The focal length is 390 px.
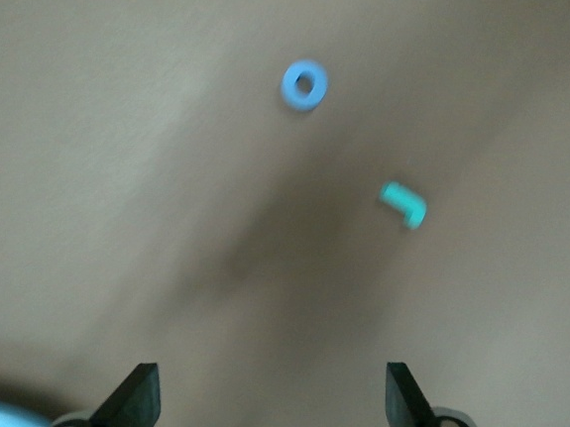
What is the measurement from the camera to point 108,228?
0.727 ft

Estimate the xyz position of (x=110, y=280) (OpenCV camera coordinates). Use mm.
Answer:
(-102, 40, 227)

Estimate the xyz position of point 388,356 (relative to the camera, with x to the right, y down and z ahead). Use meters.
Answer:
(0.073, 0.101, 0.264)

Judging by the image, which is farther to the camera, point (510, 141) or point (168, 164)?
point (510, 141)

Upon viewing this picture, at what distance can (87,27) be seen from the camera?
0.665 feet

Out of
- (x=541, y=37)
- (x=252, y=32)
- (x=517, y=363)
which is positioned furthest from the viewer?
(x=517, y=363)

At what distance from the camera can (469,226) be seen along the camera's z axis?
0.256 m

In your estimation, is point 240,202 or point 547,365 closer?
point 240,202

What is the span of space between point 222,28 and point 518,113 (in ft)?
0.636

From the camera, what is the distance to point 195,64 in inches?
8.41

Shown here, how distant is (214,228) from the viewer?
0.231 metres

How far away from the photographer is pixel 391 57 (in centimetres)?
22.9

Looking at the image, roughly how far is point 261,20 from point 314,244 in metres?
0.133

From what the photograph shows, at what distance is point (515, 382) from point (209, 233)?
260mm

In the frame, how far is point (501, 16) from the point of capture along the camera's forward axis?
0.768 ft

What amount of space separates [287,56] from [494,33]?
131 millimetres

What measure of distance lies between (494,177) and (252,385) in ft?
0.701

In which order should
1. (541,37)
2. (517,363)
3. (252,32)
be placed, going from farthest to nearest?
(517,363) > (541,37) > (252,32)

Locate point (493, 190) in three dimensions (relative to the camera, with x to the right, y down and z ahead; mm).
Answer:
(141, -15, 254)

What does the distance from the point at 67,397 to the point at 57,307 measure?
0.194 ft

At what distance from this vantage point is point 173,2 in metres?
0.207

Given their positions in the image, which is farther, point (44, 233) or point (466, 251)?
point (466, 251)

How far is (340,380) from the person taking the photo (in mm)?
262
